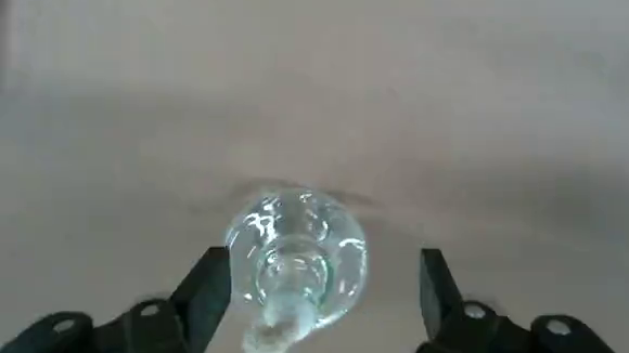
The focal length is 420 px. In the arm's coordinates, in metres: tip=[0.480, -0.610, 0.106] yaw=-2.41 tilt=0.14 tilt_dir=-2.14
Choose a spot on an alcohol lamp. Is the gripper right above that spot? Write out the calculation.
Alcohol lamp: pixel (295, 263)
Spot straight below the gripper: (316, 200)
Offset right in the image ≈ -0.012 m
Offset up in the image ≈ -0.021 m
Image right, in the arm's axes = (cos(yaw), sin(yaw)) = (cos(-2.41), sin(-2.41)) = (-0.744, -0.668)
Image up, in the arm's axes = (-sin(yaw), cos(yaw)) = (0.668, -0.744)
Move = offset right · image right + offset up · image up = -0.012 · (-0.744, -0.668) + (-0.021) · (0.668, -0.744) = (-0.005, 0.024) m
Target = tip + move = (0.480, -0.610) + (-0.005, 0.024) = (0.475, -0.586) m
Distance to move = √((-0.005)² + 0.024²) = 0.025 m
Lined up (within 0.02 m)? 0.025 ≥ 0.02, so no
